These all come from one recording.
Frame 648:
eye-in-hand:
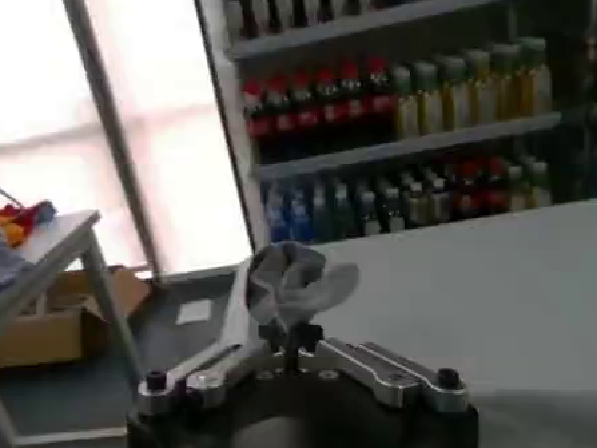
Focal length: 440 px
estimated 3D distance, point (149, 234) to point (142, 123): 0.5 m
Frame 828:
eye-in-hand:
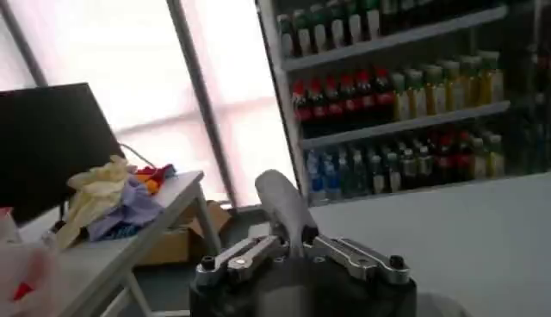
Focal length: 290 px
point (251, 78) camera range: 1.9 m
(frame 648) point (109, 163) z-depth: 2.0 m
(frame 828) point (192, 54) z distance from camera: 1.9 m
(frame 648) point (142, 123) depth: 2.0 m
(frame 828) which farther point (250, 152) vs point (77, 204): point (250, 152)
